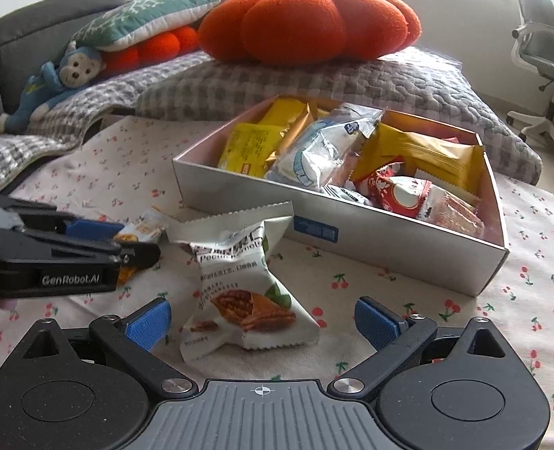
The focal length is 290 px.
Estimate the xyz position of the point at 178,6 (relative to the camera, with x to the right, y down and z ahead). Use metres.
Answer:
(-0.254, -0.586, 0.590)

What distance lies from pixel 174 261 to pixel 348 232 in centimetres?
12.7

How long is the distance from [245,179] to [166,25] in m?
0.670

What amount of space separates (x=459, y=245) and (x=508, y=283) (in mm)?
77

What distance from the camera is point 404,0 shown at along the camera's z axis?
1.433 m

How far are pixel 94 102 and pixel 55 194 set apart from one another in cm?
23.0

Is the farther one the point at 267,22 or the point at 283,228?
the point at 267,22

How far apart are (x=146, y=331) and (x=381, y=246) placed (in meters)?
0.144

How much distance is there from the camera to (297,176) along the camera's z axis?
19.6 centimetres

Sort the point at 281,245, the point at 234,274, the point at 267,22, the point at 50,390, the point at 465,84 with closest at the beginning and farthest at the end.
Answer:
the point at 50,390 → the point at 234,274 → the point at 281,245 → the point at 267,22 → the point at 465,84

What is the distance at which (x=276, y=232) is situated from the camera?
16.7 cm

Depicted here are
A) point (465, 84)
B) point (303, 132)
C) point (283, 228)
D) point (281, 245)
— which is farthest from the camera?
point (465, 84)

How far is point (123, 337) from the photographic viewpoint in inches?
2.82

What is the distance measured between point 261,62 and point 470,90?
335 mm

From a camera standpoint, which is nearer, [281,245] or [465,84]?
[281,245]

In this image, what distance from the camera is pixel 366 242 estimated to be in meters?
0.182

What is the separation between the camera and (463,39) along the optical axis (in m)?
1.422

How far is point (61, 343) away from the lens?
0.061 m

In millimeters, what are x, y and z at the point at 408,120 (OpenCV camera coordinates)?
(151, -119, 297)

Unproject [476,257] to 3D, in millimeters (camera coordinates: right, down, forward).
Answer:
(121, 19, 147)

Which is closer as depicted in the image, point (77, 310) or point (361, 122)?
point (77, 310)

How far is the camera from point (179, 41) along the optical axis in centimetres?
66.0

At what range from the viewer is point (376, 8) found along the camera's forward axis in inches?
11.76
